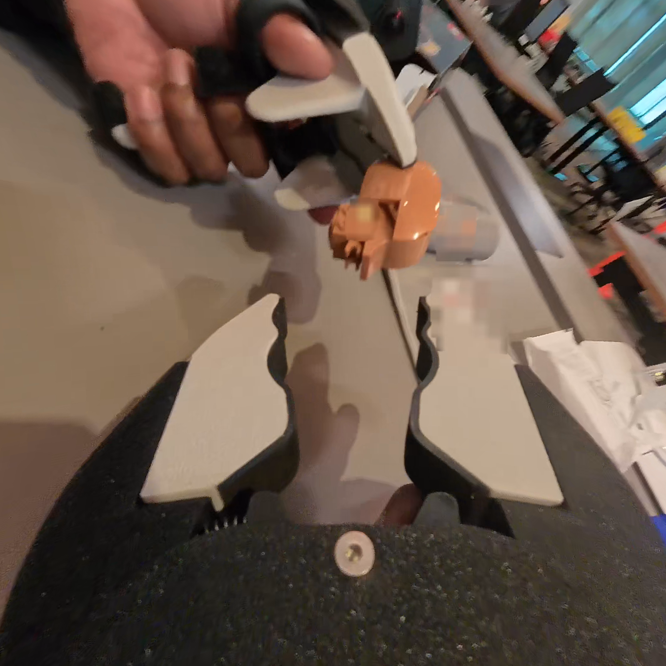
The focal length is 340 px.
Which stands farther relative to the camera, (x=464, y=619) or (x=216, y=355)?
(x=216, y=355)

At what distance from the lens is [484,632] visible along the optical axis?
0.140 ft

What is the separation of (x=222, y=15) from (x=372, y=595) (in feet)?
0.718

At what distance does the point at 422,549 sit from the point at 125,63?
9.47 inches

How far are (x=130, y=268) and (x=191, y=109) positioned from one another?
0.272 feet

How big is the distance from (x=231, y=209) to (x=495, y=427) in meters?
0.211

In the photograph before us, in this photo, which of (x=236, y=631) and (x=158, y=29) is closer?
(x=236, y=631)

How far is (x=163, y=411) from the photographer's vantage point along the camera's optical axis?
79mm

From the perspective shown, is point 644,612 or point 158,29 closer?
point 644,612

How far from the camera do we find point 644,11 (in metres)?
4.445

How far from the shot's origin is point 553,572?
0.156ft

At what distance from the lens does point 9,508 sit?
0.121m

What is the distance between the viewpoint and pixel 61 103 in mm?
200

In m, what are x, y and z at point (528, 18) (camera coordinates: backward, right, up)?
(-2.534, 1.586, 2.551)

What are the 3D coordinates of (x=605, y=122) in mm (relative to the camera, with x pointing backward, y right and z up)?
(-3343, 2928, 2257)

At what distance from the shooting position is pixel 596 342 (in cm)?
39.5

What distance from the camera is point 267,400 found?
0.081 m
